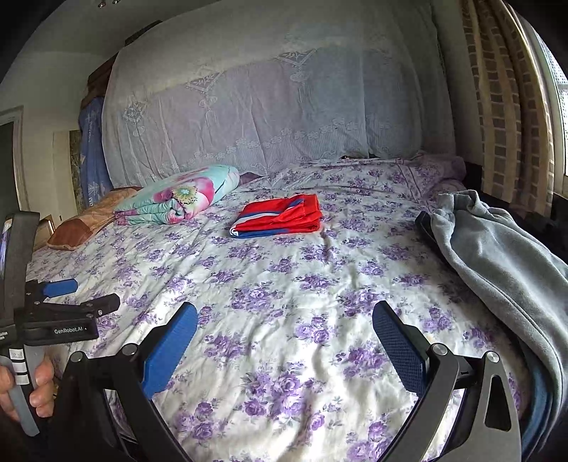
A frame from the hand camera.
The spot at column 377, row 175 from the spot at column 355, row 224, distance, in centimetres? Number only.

34.7

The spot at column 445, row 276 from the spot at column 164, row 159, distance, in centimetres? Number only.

125.7

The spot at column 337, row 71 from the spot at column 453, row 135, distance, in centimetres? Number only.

59.3

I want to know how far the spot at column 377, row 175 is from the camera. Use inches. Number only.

29.8

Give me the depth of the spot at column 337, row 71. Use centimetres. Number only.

69.7

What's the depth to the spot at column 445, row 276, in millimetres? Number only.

298

